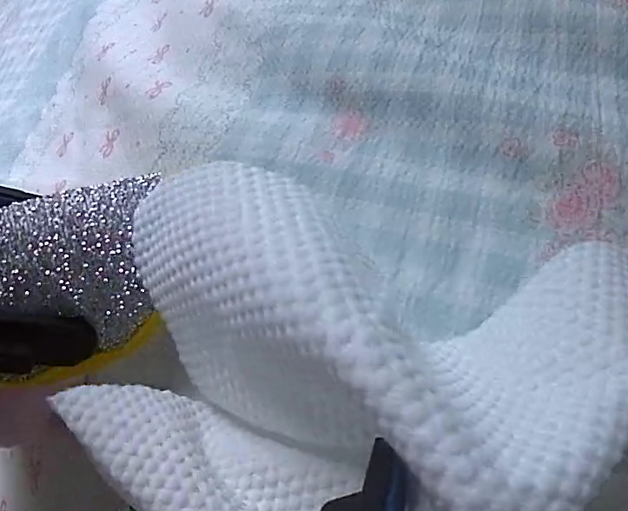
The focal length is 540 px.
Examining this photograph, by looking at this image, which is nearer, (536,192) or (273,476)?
(273,476)

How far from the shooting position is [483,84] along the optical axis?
176 mm

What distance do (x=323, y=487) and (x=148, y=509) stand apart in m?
0.051

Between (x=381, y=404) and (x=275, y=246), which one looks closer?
(x=381, y=404)

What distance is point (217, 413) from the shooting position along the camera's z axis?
0.148 meters

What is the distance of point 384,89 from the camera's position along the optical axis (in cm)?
19.2

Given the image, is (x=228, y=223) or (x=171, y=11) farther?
(x=171, y=11)

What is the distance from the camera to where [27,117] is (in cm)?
32.1

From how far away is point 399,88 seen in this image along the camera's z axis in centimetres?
19.0

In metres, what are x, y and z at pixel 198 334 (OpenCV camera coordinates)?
(-0.032, 0.020, 0.142)

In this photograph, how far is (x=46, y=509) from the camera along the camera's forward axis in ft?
0.613

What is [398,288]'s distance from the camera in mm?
157

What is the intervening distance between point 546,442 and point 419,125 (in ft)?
0.404

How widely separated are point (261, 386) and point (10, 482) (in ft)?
0.540

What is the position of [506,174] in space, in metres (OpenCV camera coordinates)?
(0.059, -0.026, 0.158)

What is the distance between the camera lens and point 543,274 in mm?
132

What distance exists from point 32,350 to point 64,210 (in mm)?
42

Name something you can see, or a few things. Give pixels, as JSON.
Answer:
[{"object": "white waffle-textured cloth", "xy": [445, 371]}]
